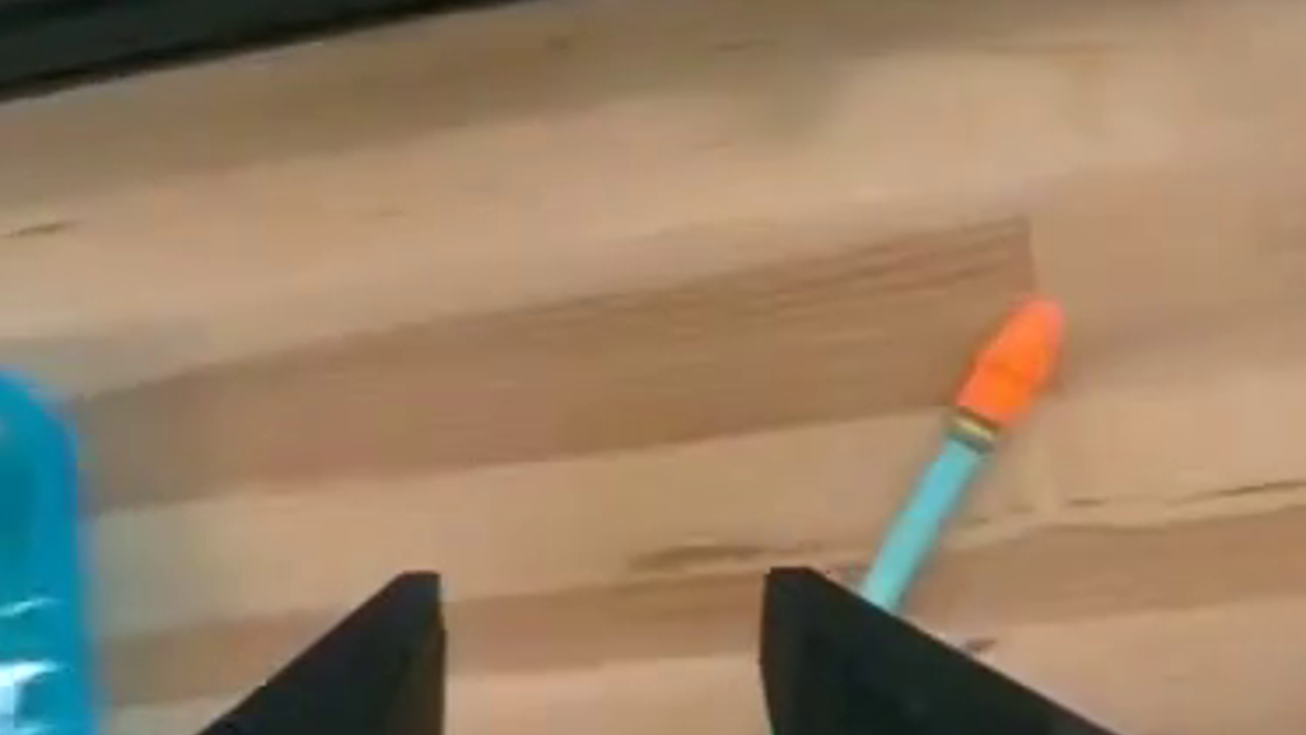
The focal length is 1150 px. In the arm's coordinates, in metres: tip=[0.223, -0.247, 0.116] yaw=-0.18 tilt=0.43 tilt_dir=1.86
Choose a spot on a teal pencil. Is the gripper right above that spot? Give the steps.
Teal pencil: pixel (1017, 362)
Going straight down, the gripper lands at: (691, 530)
Error right in the picture ≈ 0.065 m
Error up in the picture ≈ 0.035 m
Picture right, in the arm's axes = (cos(yaw), sin(yaw)) = (cos(-0.18), sin(-0.18)) = (0.984, -0.179)
Picture up, in the arm's axes = (-sin(yaw), cos(yaw)) = (0.179, 0.984)
Move = error right * picture right + error up * picture up = 0.065 * (0.984, -0.179) + 0.035 * (0.179, 0.984) = (0.070, 0.023) m
Goal = tip + move = (0.223, -0.247) + (0.070, 0.023) = (0.293, -0.224) m
Distance to move = sqrt(0.070^2 + 0.023^2) = 0.074 m
Lined up (within 0.02 m)? 0.074 >= 0.02, so no
